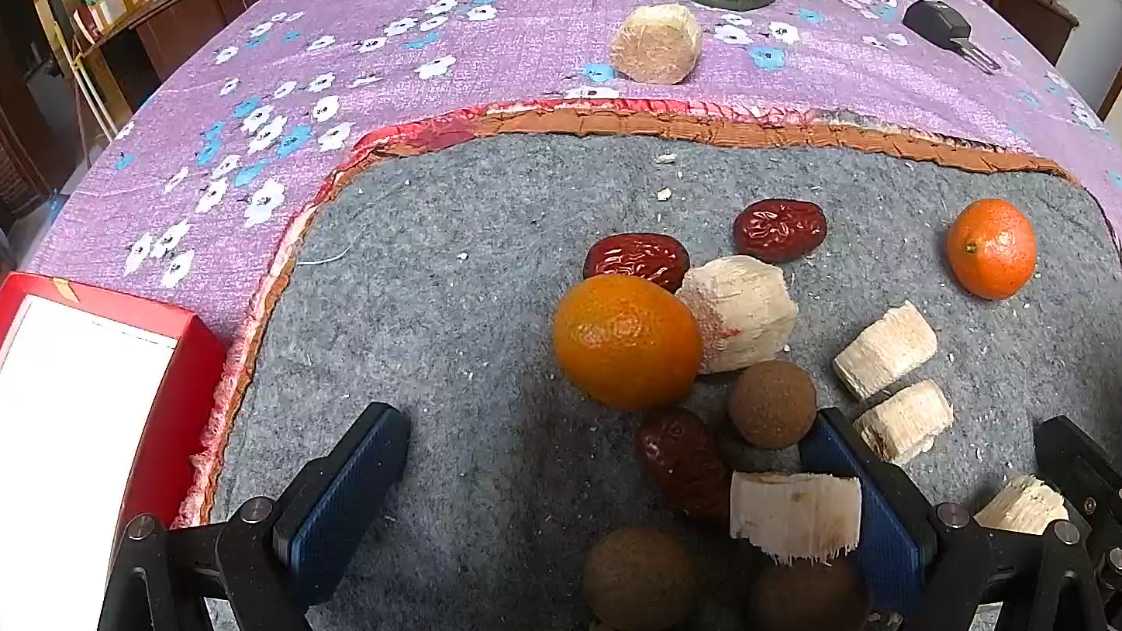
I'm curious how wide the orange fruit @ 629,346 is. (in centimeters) 3.1
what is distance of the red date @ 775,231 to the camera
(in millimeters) 131
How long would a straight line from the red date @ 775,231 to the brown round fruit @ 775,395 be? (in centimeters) 5.3
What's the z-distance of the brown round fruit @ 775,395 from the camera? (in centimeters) 9.7
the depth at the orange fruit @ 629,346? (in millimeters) 93
